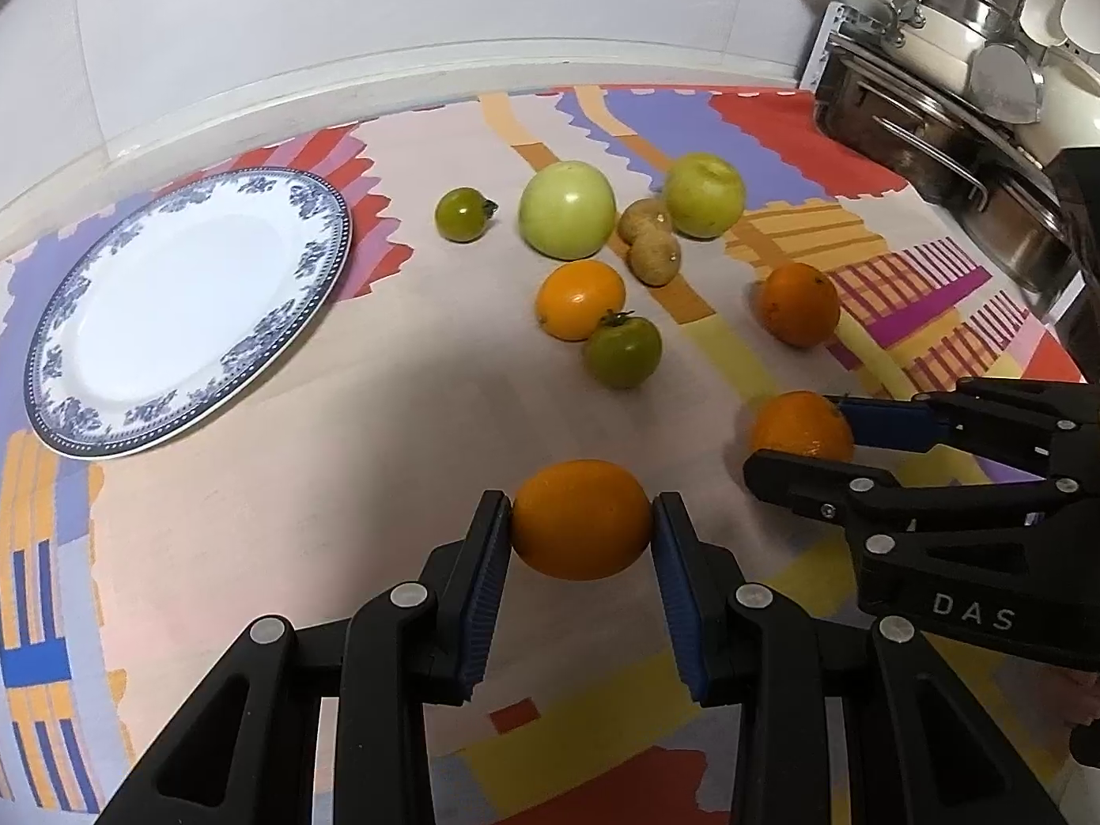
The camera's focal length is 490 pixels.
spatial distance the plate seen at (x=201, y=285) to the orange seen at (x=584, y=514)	9.2 in.
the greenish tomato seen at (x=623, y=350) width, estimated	1.1 in.
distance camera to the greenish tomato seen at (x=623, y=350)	7.1 in.
